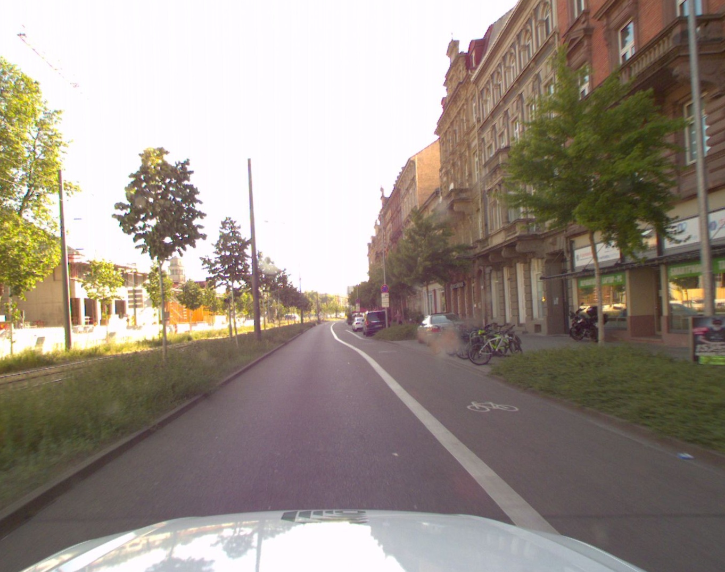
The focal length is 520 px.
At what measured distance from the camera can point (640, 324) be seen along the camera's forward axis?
733 inches

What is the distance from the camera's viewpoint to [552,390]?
30.8 ft

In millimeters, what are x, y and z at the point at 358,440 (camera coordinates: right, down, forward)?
(-79, 1950, 6487)

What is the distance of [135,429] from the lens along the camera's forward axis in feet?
21.6

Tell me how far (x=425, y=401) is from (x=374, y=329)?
2990 centimetres

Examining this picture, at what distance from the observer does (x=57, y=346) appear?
84.8 feet

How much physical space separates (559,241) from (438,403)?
56.4 feet

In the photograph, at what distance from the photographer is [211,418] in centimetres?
769

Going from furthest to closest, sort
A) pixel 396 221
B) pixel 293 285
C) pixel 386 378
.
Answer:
1. pixel 396 221
2. pixel 293 285
3. pixel 386 378

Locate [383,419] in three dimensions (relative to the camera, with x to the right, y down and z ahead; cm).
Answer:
(29, 200, 776)

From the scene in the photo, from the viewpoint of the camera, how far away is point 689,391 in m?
6.92

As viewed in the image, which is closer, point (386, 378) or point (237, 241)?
point (386, 378)

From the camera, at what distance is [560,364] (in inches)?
400

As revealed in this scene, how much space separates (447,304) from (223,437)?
40877 millimetres

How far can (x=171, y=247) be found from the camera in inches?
467

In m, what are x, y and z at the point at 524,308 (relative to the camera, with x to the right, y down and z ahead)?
(8.54, 1.23, 28.72)

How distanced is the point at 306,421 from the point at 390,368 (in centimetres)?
784

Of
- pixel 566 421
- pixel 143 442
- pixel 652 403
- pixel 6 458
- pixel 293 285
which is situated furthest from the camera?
pixel 293 285

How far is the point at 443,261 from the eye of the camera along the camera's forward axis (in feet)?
103

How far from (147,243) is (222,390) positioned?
3919 mm

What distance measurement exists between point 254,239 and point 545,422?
837 inches

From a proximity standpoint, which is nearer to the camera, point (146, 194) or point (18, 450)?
point (18, 450)

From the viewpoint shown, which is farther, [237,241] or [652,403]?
[237,241]
